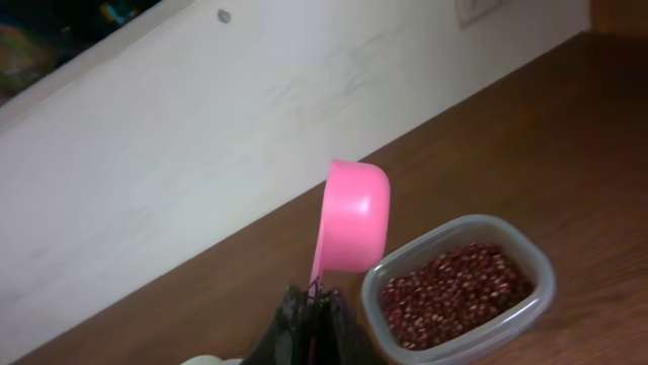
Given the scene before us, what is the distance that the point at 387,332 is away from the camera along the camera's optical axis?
30.7cm

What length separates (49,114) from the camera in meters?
0.494

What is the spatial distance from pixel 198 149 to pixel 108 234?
0.245m

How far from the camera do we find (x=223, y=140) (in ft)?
1.884

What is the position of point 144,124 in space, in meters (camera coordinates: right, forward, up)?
(-0.287, 0.531, 0.094)

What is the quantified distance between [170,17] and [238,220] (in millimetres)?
371

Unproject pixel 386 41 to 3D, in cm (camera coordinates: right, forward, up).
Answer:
(11.0, 55.3, 23.8)

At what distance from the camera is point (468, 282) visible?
32.2 centimetres

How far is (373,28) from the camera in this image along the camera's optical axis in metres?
0.539

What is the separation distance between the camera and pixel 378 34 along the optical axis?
0.546 m

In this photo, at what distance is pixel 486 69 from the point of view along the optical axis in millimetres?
622

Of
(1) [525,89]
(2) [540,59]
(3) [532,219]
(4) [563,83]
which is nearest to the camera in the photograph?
(3) [532,219]

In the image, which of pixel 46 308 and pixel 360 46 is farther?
pixel 46 308

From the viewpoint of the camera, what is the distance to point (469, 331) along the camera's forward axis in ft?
0.938

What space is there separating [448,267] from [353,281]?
0.144 m

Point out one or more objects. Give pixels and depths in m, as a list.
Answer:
- pale wall [203, 132]: 0.559 m
- pink scoop [353, 219]: 0.107 m

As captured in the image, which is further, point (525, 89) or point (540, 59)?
point (540, 59)

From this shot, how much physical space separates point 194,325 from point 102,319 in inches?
11.06
